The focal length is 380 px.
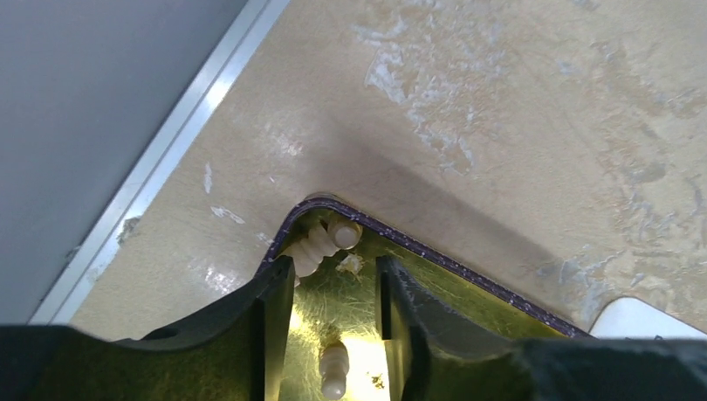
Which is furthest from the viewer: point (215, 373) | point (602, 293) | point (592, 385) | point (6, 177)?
point (602, 293)

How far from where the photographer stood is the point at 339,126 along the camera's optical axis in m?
0.19

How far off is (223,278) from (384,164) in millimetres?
100

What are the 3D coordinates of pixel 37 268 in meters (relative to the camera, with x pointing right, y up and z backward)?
(-0.170, -0.037, -0.202)

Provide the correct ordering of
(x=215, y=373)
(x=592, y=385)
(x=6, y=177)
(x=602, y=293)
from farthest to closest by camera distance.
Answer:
(x=602, y=293), (x=6, y=177), (x=215, y=373), (x=592, y=385)

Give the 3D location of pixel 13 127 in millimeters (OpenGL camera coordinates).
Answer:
(-125, 27, -138)

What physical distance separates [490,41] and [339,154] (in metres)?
0.10

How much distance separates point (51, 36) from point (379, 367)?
7.76 inches

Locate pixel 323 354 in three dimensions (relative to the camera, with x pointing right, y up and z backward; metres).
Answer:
(-0.015, -0.078, -0.191)

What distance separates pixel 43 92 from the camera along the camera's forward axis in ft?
0.46

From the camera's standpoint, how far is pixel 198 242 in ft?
0.62

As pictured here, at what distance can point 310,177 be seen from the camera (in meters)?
0.19

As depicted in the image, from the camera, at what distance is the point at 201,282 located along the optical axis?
0.624 feet

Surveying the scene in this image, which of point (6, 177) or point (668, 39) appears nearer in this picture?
point (6, 177)

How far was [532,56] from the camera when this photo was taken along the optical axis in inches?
7.46

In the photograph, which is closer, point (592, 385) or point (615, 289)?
point (592, 385)

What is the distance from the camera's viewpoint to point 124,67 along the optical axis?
16.6 cm

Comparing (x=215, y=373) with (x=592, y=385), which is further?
(x=215, y=373)

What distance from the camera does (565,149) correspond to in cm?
19.5

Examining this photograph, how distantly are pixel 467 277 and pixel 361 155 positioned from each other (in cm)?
8.4

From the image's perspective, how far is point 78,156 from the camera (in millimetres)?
178

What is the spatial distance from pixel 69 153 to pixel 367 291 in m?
0.15

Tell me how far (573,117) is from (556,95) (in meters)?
0.01
